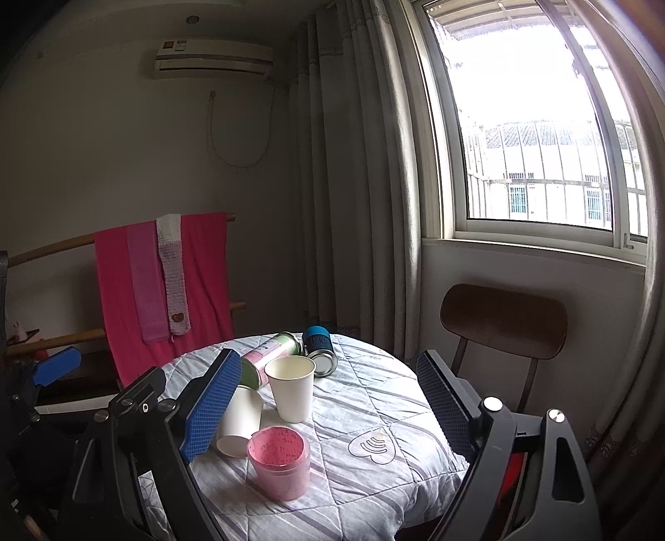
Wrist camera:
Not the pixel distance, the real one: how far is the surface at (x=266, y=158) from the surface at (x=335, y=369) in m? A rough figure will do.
1.50
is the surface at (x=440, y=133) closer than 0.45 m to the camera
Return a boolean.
false
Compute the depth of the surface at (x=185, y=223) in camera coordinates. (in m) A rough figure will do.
1.07
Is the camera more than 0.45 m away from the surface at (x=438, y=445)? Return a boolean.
false
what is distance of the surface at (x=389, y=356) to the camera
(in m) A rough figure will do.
0.54
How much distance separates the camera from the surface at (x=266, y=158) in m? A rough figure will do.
1.51
